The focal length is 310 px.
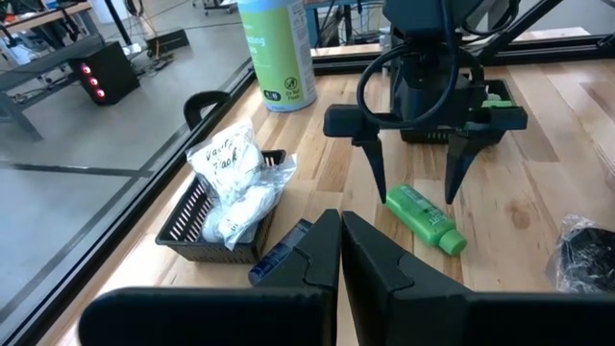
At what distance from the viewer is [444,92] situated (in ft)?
0.77

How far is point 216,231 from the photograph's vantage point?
0.37 m

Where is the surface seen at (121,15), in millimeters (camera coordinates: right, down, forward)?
(-2692, -2288, 4404)

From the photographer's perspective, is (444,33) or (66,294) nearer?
(444,33)

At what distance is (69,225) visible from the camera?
74.37 inches

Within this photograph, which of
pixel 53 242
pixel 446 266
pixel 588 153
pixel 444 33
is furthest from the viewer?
pixel 53 242

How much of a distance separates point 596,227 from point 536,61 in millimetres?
429

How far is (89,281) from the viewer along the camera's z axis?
369 mm

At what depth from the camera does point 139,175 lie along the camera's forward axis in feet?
7.17

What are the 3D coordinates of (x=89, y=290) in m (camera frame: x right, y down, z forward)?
(-0.256, 0.134, 0.359)

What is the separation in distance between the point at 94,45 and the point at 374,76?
372.0cm

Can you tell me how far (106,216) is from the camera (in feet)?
6.17

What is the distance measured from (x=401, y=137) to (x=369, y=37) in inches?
101.52

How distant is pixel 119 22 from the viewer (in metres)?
4.06

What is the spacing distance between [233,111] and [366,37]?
2447 mm

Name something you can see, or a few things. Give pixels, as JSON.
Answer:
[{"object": "dark tube", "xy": [279, 259]}]

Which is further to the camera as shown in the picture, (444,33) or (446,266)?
(446,266)

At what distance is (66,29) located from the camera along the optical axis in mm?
3504
